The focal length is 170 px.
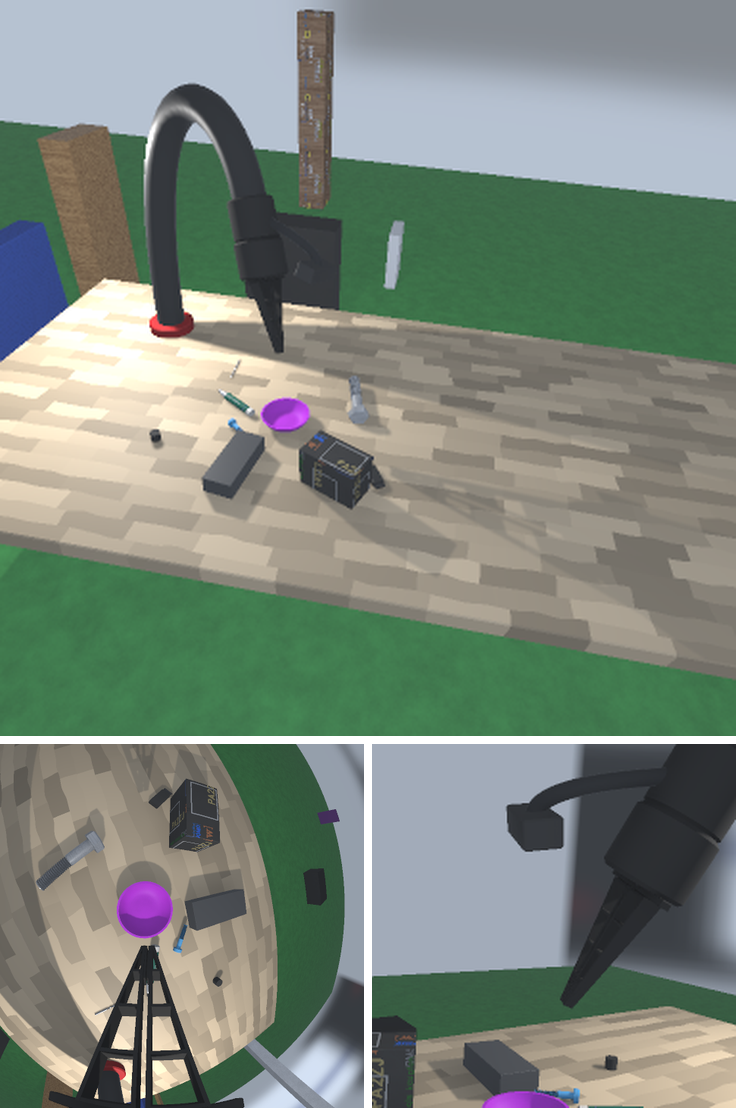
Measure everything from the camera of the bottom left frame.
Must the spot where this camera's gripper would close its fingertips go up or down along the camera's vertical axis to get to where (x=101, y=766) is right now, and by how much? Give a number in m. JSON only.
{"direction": "up", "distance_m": 0.303}

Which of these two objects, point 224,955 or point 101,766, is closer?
point 101,766

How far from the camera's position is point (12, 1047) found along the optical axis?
2.269 feet

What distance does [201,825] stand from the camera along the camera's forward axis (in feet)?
0.669

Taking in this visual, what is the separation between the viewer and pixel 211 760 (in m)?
0.258

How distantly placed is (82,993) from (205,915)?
0.248 m

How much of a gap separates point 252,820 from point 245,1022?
1.537 metres

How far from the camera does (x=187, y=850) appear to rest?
269 millimetres

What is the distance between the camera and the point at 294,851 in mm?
1568

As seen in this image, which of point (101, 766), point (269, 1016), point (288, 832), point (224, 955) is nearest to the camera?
point (101, 766)

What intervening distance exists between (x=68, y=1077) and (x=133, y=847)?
0.571 meters

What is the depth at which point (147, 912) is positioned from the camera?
0.857 ft

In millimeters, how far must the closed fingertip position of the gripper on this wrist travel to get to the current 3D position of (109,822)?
211

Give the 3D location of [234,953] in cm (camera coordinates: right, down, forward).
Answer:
(11.5, 5.9, 35.7)

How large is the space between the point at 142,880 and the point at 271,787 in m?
2.162

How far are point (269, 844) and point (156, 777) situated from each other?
153.9 cm

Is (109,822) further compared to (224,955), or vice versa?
(224,955)

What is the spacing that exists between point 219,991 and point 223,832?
0.334 m

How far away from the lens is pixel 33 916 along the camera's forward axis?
0.623 feet

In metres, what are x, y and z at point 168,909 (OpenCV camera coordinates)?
(-0.020, -0.026, 0.260)

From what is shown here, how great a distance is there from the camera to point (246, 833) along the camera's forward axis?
32.0cm

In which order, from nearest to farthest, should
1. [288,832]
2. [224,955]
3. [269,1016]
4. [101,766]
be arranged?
[101,766]
[224,955]
[269,1016]
[288,832]

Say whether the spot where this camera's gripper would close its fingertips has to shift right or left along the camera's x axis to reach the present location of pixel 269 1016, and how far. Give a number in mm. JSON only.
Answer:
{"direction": "right", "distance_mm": 351}

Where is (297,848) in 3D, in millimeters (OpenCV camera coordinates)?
(1421, -915, 1594)

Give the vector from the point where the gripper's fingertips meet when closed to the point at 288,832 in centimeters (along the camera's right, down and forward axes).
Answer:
(127.6, -106.5, 134.8)

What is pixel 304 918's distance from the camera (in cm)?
183.4
